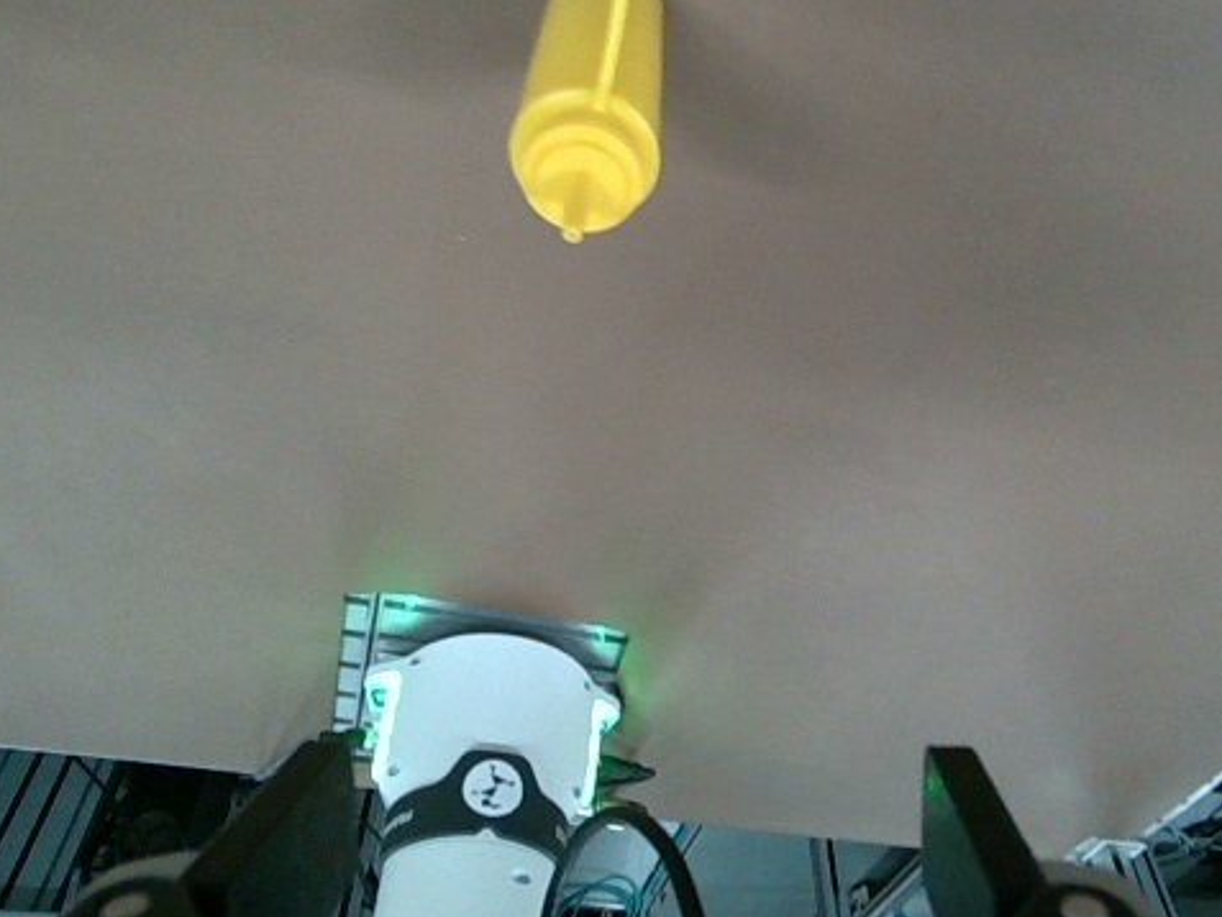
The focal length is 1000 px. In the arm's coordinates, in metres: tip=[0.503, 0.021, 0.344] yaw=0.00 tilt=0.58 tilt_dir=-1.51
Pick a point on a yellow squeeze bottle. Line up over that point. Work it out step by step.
Yellow squeeze bottle: pixel (585, 144)
Going straight down, the gripper lands at: (645, 198)
Gap right in the image ≈ -0.017 m
Gap up in the image ≈ 0.020 m
Image right, in the arm's axes = (cos(yaw), sin(yaw)) = (cos(0.00), sin(0.00)) = (1.000, 0.000)
Image up, in the arm's axes = (-sin(yaw), cos(yaw)) = (0.000, 1.000)
Move = gap right × image right + gap up × image up = -0.017 × (1.000, 0.000) + 0.020 × (0.000, 1.000) = (-0.017, 0.020) m
New position = tip + move = (0.503, 0.021) + (-0.017, 0.020) = (0.486, 0.041) m
Length of the move = √((-0.017)² + 0.020²) = 0.026 m
Lined up already (within 0.02 m)? 0.026 ≥ 0.02, so no
